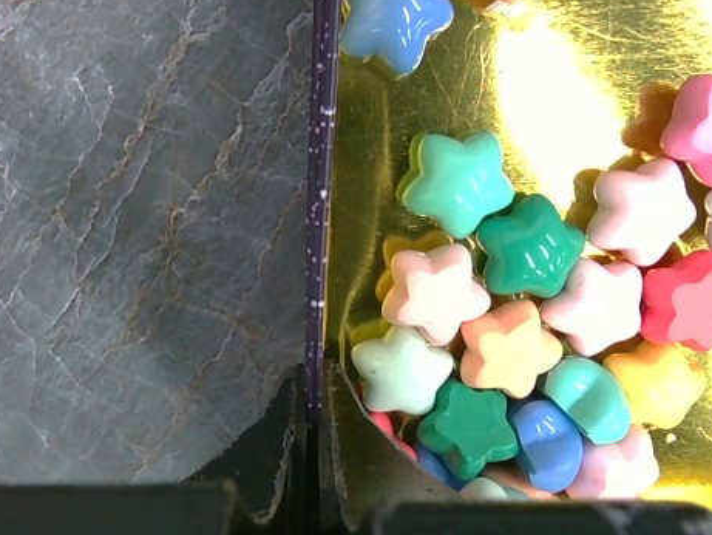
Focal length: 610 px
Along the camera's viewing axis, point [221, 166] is 15.3 cm out.
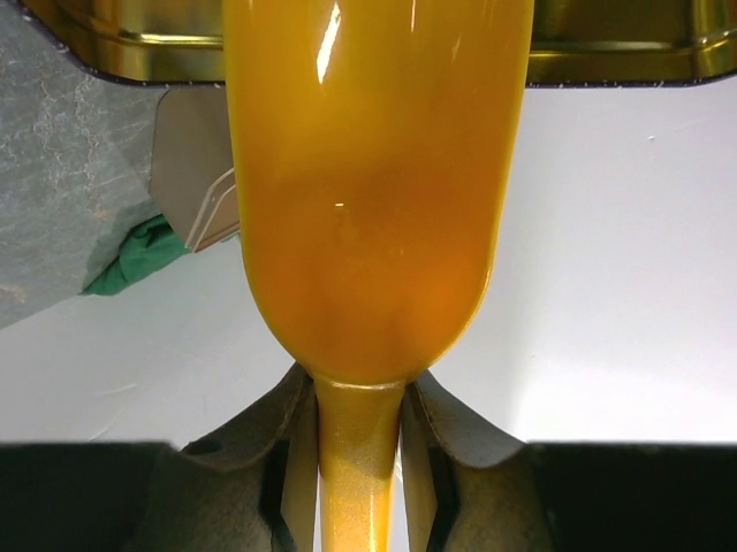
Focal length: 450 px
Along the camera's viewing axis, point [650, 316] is 50.4 cm out.
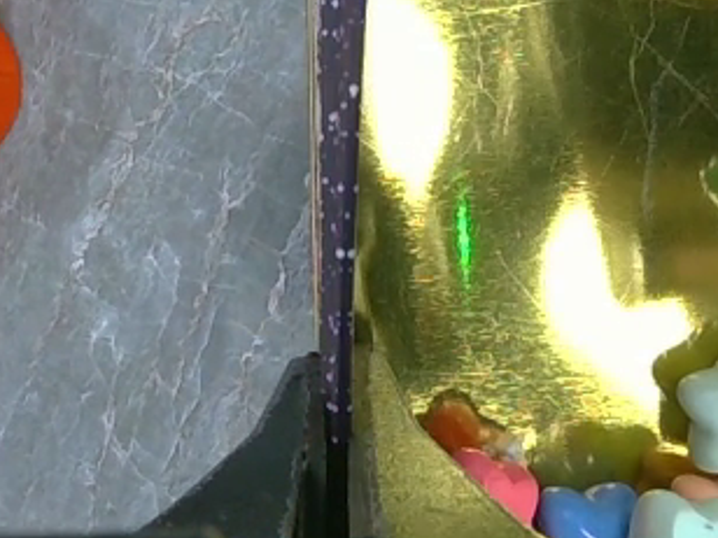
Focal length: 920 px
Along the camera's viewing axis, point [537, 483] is 20.0 cm out.
